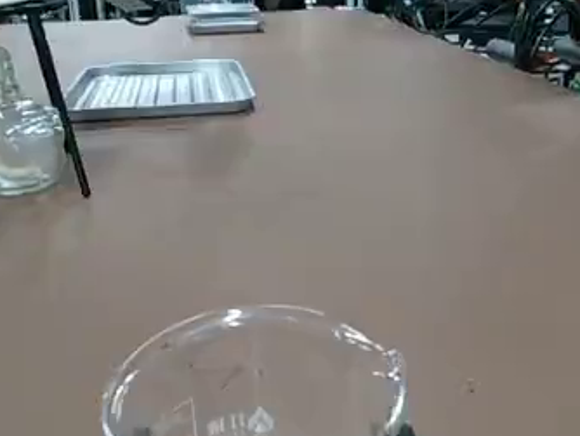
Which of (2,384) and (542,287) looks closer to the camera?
(2,384)

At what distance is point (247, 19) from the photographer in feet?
4.330

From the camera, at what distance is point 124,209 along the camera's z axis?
44.1 centimetres

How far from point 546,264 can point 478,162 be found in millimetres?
178

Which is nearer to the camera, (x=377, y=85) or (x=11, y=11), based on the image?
(x=11, y=11)

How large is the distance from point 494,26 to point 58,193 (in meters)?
0.899

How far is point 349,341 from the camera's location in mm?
159

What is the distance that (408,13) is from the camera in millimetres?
1352

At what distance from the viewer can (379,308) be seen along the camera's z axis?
312 mm

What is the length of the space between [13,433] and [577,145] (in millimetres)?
470

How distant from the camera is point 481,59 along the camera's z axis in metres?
0.943

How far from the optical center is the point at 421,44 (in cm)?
110.5

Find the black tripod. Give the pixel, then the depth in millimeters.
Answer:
(63, 106), 451 millimeters

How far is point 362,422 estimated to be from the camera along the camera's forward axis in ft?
0.519

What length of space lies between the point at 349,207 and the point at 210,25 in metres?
0.957

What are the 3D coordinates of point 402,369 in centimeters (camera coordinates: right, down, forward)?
(4.5, 6.0, 26.7)

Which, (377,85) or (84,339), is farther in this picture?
(377,85)

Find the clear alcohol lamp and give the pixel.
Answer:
(4, 143)

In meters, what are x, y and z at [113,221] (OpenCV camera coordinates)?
(-0.110, 0.002, 0.422)
